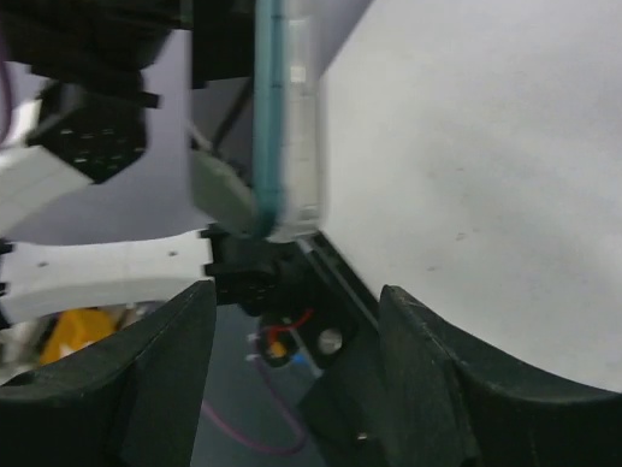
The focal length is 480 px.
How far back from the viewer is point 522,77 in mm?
466

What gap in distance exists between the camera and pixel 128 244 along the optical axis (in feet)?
1.55

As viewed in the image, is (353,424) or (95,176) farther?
(353,424)

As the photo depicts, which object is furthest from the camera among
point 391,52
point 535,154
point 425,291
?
point 391,52

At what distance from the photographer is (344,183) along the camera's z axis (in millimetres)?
605

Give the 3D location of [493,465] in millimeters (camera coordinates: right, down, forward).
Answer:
(24, 30, 62)

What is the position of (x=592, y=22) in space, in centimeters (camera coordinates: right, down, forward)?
(25.8, -19.3, 43.1)

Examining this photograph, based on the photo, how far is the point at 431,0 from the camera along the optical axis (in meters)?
0.59

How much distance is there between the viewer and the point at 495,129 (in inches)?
18.54

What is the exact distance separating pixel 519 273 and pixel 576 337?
7.0 cm

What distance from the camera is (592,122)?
1.325 ft

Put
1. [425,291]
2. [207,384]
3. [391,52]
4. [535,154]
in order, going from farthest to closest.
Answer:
1. [207,384]
2. [391,52]
3. [425,291]
4. [535,154]

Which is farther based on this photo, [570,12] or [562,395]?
[570,12]

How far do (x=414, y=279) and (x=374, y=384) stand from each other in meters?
0.11

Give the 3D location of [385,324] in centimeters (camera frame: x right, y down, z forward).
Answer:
(2.1, 2.6, 13.7)

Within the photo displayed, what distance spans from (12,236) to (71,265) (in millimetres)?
327

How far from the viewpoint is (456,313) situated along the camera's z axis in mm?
441

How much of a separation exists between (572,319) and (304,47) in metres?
0.34

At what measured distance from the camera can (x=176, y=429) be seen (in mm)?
104

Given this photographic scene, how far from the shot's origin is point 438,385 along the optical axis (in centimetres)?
8.6

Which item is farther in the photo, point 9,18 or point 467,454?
point 9,18

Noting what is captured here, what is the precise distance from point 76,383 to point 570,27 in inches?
20.38

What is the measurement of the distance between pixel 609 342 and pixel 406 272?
0.20m
